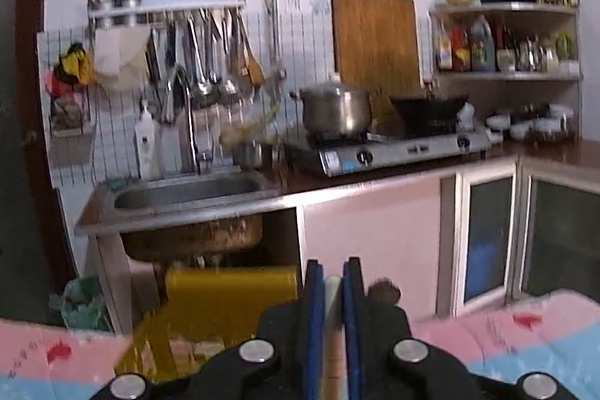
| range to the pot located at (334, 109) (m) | 1.37 |
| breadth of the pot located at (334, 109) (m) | 0.24 |
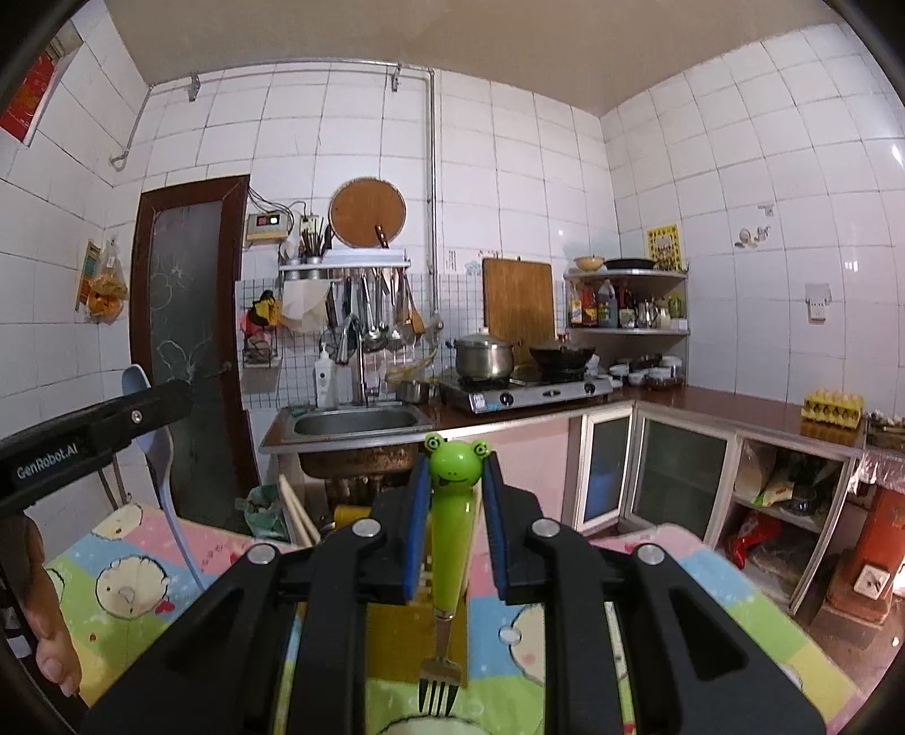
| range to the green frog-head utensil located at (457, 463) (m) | 0.11 |
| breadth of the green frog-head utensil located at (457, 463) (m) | 0.02 |
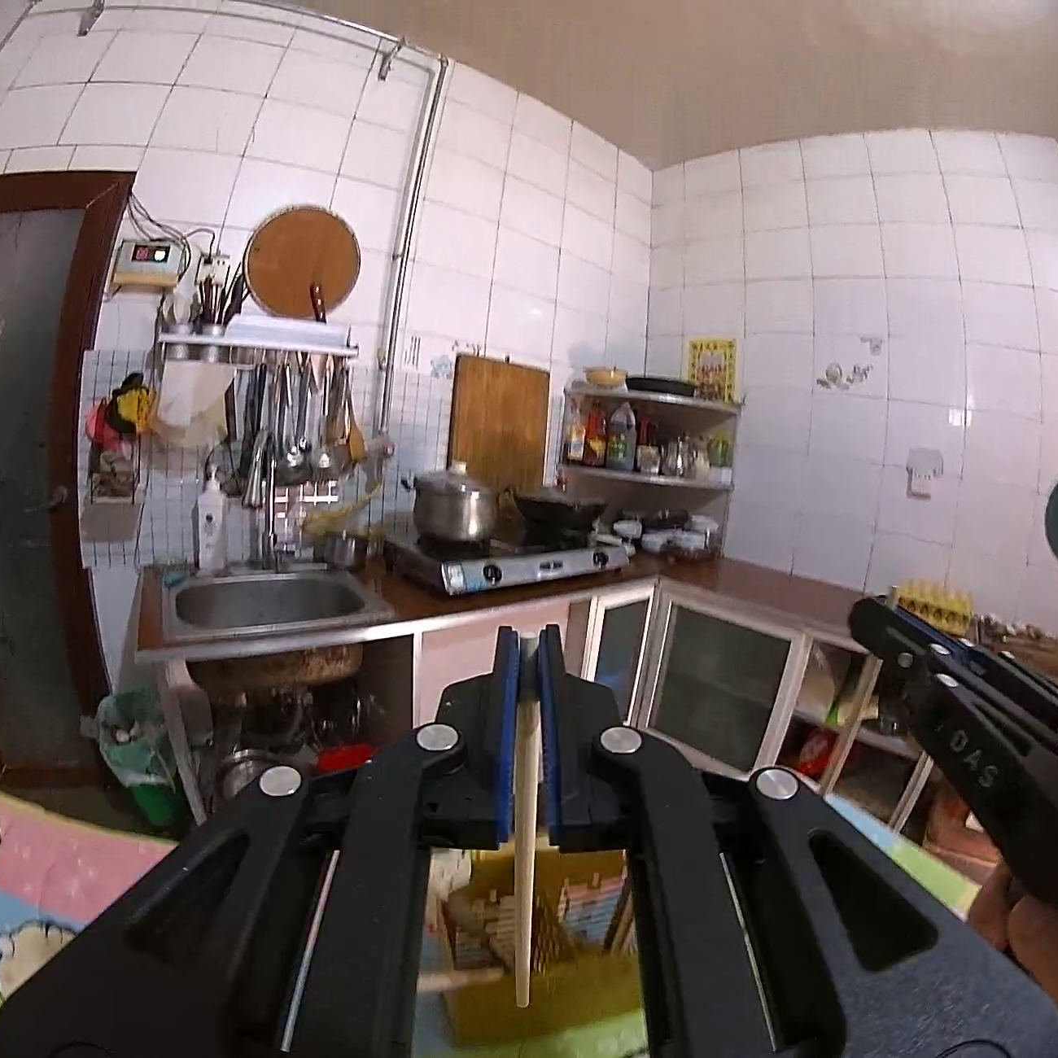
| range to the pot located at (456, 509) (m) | 1.32 |
